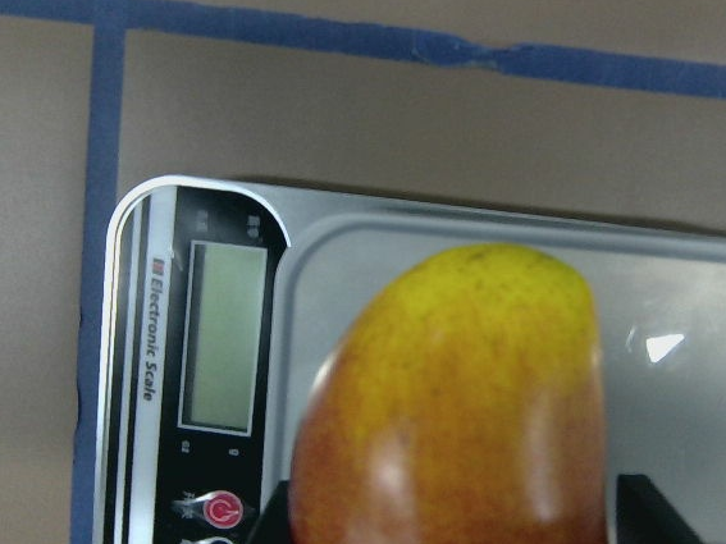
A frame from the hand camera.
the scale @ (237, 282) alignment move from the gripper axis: 6 cm to the left, 6 cm up.
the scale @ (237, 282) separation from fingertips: 8 cm.
